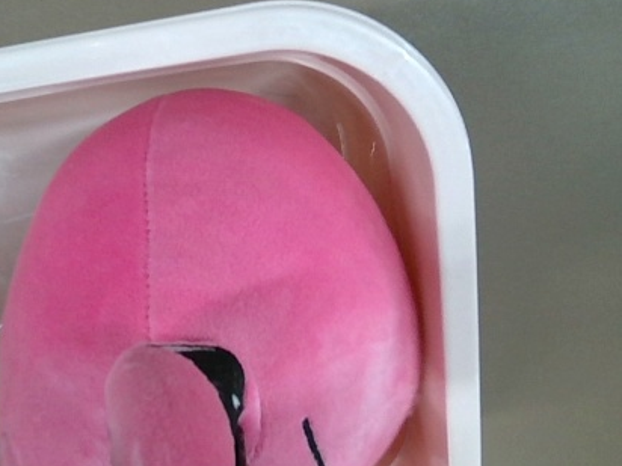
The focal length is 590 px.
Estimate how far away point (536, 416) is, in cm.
36.9
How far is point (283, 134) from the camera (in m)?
0.202
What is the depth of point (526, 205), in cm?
32.4
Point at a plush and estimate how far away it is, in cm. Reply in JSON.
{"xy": [203, 223], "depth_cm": 18.0}
